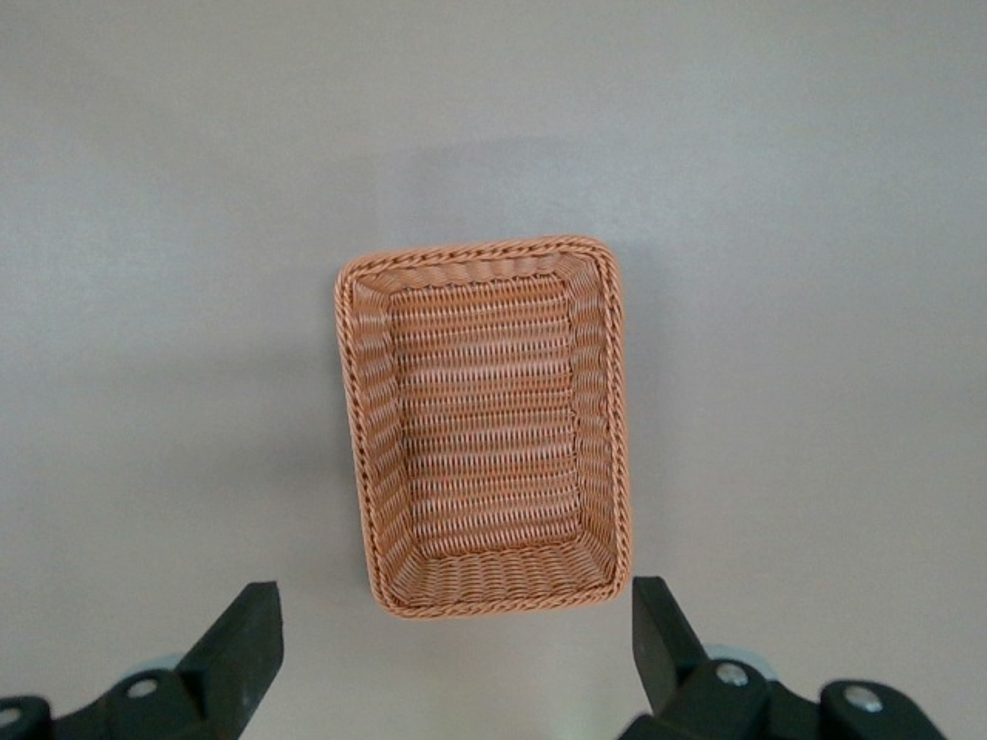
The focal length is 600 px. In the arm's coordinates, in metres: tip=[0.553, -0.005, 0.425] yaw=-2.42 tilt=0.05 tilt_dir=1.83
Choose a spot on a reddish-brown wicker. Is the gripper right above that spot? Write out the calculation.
Reddish-brown wicker: pixel (481, 350)
Spot straight below the gripper: (490, 365)
Error right in the image: about -0.009 m
Error up in the image: about 0.015 m
Image right, in the arm's axes = (cos(yaw), sin(yaw)) = (cos(-2.42), sin(-2.42)) = (-0.751, -0.661)
Image up, in the arm's axes = (-sin(yaw), cos(yaw)) = (0.661, -0.751)
Move = error right * image right + error up * image up = -0.009 * (-0.751, -0.661) + 0.015 * (0.661, -0.751) = (0.017, -0.005) m
New position = tip + move = (0.553, -0.005) + (0.017, -0.005) = (0.570, -0.010) m
Distance to move = sqrt(0.017^2 + (-0.005)^2) = 0.018 m
Lined up (within 0.02 m)? 0.018 < 0.02, so yes
